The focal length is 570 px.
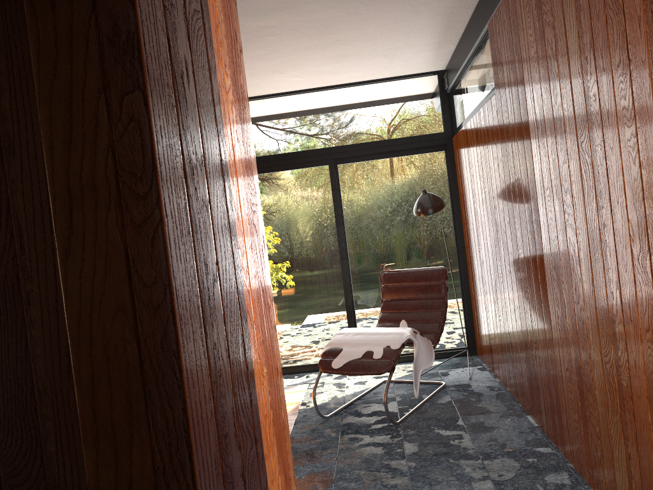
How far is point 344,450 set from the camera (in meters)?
3.28

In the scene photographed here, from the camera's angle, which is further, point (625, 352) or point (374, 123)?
point (374, 123)

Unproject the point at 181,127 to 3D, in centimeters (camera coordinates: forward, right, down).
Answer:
(88, -22, -18)

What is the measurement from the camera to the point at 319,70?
4602 mm

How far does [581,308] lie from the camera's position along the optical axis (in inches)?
93.4

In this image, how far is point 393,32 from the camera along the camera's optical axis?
3.91 meters

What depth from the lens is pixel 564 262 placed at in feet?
8.23

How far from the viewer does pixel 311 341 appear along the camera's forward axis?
5.22 meters

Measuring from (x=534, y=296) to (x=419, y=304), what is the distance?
153cm

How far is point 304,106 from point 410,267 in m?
1.76

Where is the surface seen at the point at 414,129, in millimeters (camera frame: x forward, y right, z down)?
(5097, 796, -1037)

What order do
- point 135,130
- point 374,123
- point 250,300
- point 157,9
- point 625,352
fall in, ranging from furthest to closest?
point 374,123
point 625,352
point 250,300
point 157,9
point 135,130

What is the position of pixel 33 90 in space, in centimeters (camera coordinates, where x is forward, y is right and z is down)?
(137, -71, -37)

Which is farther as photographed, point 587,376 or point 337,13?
point 337,13

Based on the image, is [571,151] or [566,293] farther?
[566,293]

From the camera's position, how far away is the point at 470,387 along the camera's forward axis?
13.7 ft

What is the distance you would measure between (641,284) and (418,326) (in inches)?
104

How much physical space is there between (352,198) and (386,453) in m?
2.59

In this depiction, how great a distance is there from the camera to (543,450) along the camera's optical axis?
296 cm

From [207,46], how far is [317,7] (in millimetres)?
2443

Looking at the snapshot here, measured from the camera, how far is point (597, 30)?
1912mm

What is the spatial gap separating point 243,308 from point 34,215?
0.63 m

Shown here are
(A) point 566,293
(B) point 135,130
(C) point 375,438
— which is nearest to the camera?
(B) point 135,130
